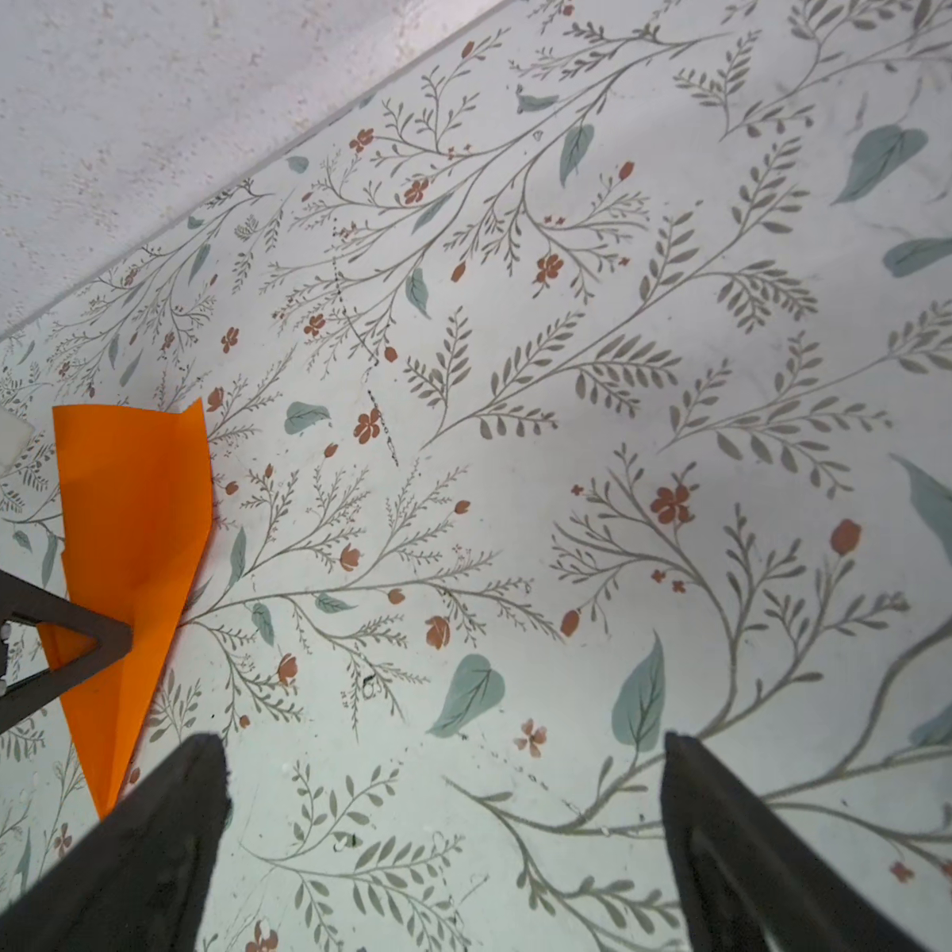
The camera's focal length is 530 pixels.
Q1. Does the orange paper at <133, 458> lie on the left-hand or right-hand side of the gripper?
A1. Left

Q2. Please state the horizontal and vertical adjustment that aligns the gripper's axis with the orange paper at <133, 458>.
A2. 0.170 m to the left, 0.043 m down

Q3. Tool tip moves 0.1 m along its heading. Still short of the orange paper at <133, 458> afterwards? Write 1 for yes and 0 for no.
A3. 1

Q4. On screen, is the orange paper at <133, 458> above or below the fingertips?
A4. Above

